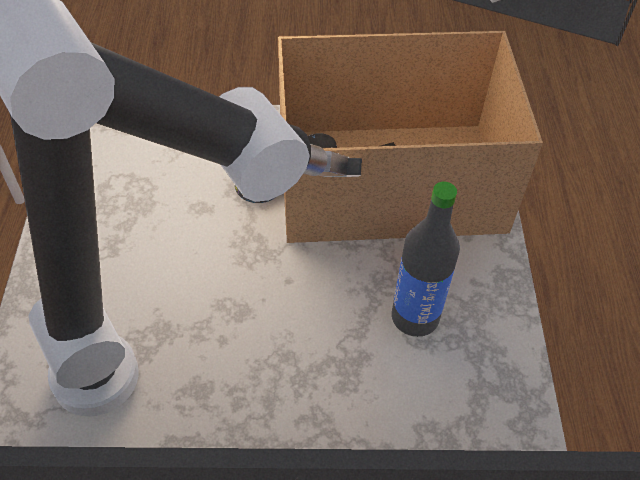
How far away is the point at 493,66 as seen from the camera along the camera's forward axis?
1329mm

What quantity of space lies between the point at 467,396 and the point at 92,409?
1.757 ft

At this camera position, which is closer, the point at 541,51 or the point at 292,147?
the point at 292,147

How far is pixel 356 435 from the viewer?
3.518ft

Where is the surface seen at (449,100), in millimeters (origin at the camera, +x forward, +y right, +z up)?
(1386, 236, 254)

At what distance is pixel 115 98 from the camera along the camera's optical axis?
28.39 inches

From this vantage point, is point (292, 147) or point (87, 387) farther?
point (87, 387)

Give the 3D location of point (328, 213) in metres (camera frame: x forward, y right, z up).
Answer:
(1.217, 0.014, 0.042)

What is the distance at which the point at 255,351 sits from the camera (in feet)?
3.768

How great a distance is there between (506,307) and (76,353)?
2.141ft

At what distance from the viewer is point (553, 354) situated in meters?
1.969

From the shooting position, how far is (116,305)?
1192 mm

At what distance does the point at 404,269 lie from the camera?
1065 mm

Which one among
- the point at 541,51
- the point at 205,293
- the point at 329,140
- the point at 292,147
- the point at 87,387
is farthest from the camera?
the point at 541,51

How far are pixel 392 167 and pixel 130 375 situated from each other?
1.599 feet

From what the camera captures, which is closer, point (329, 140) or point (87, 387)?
point (87, 387)

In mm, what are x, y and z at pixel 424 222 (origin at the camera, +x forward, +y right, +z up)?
(1006, 138, 23)

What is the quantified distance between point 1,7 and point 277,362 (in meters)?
0.644

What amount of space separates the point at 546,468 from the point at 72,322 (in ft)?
1.881

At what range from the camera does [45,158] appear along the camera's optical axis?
734 millimetres

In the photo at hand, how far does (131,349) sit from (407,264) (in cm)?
42.0

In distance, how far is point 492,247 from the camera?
4.187 ft

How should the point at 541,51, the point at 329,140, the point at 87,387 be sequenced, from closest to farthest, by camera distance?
the point at 87,387
the point at 329,140
the point at 541,51
